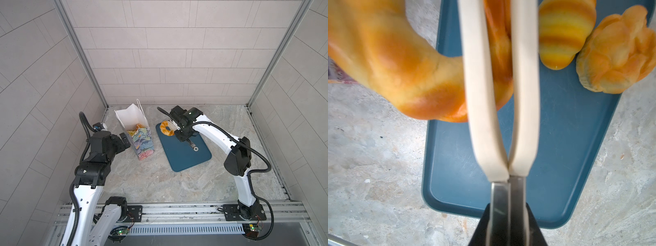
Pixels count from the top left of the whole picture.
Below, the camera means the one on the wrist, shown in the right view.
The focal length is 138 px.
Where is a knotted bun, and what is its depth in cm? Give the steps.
Location: (619, 51)
Endpoints: (601, 21), (631, 86)
Size in pixels = √((631 - 601)² + (86 - 21)²) = 72 px
Real size ≈ 8.0 cm
Distance = focal length · real size / size in pixels = 138 · 8.0 / 72 = 15.3 cm
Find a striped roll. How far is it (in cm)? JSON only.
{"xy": [563, 38], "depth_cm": 15.6}
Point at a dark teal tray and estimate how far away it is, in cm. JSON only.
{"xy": [459, 170], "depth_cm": 23.1}
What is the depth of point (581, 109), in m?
0.218
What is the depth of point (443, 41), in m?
0.184
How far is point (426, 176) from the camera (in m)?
0.225
